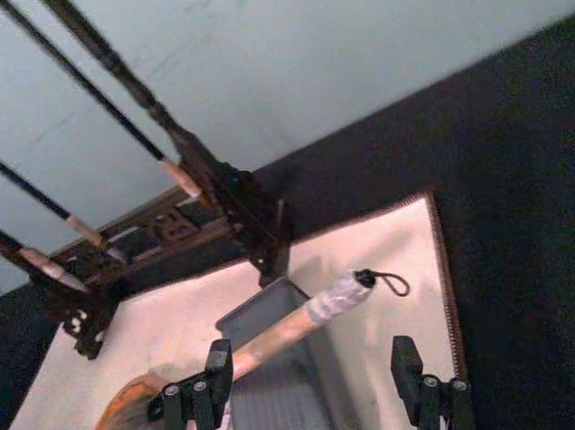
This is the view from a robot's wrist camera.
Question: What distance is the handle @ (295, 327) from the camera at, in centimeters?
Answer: 19.4 cm

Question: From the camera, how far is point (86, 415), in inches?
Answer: 15.1 in

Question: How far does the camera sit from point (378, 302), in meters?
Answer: 0.271 m

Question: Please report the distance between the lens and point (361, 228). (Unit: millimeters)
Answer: 326 mm

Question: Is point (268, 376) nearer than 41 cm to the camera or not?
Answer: yes

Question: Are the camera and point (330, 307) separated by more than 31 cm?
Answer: no

